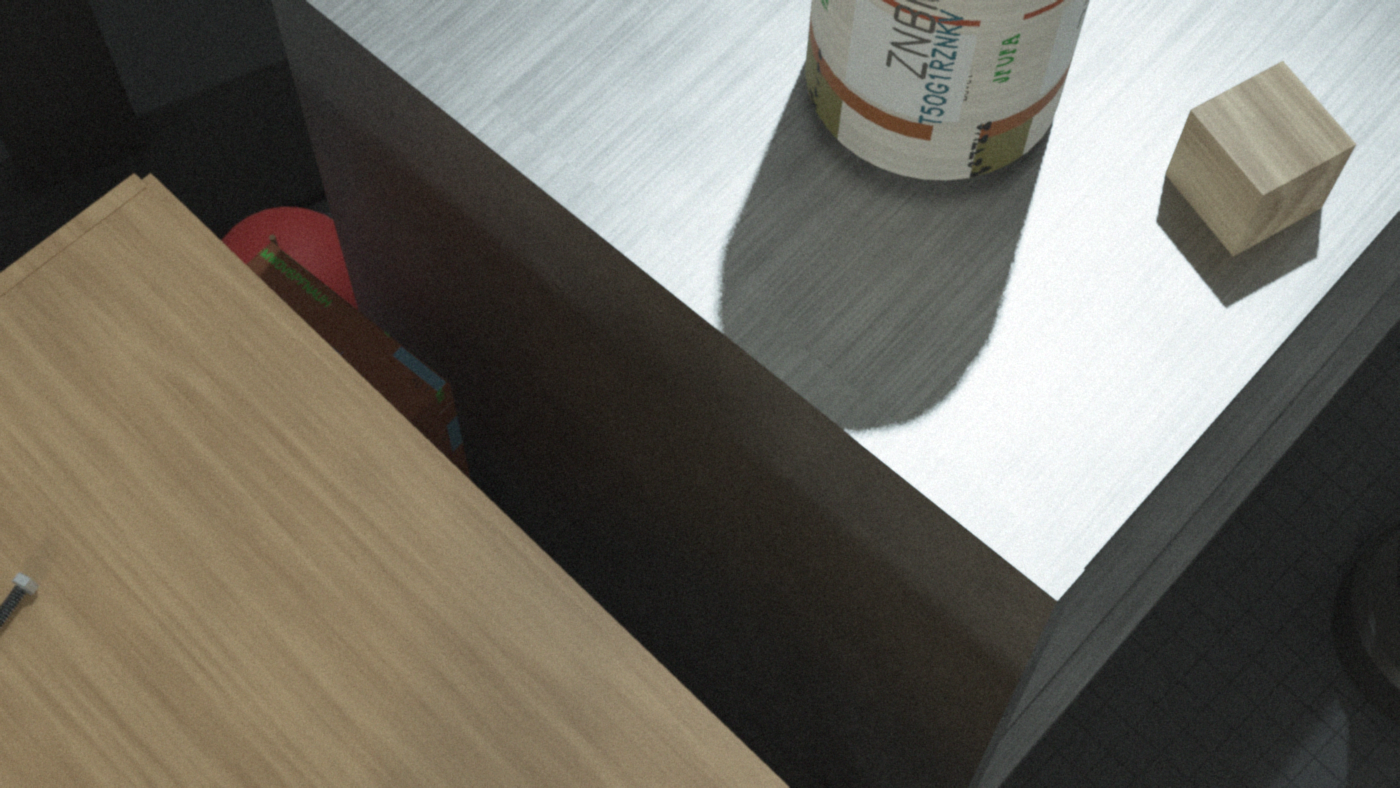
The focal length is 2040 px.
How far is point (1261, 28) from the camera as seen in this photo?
59.8cm

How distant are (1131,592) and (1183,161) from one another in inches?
11.75

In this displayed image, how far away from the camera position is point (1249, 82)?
551 mm

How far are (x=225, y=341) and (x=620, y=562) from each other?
0.24 meters

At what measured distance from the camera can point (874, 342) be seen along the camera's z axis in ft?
1.80

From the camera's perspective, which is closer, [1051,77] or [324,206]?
[1051,77]

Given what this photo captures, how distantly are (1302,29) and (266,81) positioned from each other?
50.0 centimetres

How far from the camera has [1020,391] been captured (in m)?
0.54

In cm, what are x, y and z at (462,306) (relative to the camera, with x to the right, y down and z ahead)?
(-8.1, -3.0, 69.4)

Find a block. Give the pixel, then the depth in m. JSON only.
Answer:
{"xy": [1258, 157], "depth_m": 0.540}

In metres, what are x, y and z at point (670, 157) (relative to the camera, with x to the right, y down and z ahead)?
(-0.008, -0.067, 0.575)

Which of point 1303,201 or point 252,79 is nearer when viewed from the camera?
point 1303,201

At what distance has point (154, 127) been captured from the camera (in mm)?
916

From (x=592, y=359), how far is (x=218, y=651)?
16.2 cm

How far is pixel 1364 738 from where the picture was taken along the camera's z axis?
807 millimetres

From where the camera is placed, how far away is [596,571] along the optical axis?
2.657 feet

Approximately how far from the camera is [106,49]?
844mm

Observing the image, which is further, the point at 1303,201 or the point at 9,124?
the point at 9,124
